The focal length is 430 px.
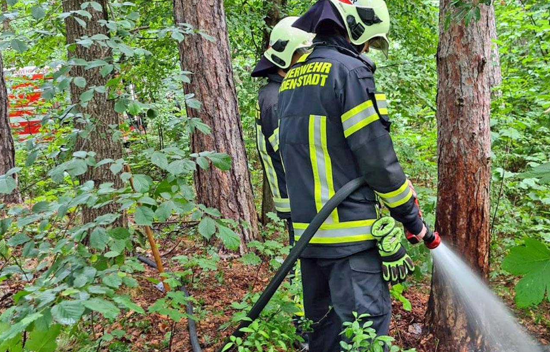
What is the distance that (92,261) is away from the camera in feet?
8.70

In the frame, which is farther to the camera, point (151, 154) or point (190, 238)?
point (190, 238)

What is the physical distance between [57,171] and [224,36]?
2804 mm

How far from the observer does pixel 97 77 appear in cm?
403

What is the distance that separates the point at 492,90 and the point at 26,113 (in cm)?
661

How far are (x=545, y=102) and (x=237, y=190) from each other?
3252mm

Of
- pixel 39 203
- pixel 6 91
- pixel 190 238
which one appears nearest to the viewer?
pixel 39 203

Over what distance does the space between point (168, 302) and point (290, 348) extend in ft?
2.87

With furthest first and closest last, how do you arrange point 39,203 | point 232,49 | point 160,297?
1. point 232,49
2. point 160,297
3. point 39,203

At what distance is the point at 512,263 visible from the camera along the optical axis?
223 centimetres

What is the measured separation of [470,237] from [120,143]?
3.24m

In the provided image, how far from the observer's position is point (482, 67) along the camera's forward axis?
123 inches

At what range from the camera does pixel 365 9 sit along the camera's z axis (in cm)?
260

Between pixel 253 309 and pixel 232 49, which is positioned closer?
pixel 253 309

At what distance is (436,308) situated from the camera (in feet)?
11.2

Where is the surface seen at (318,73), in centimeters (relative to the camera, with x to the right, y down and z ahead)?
(25, -59, 251)

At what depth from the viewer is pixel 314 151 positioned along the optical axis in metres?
2.56

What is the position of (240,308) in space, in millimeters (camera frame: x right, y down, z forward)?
(-205, 791, 2574)

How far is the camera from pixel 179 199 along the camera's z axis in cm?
244

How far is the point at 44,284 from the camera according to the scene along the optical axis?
1.88 metres

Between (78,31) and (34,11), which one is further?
(78,31)

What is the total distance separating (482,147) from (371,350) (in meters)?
2.00

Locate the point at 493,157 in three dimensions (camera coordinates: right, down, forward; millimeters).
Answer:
(2291, -192, 4522)
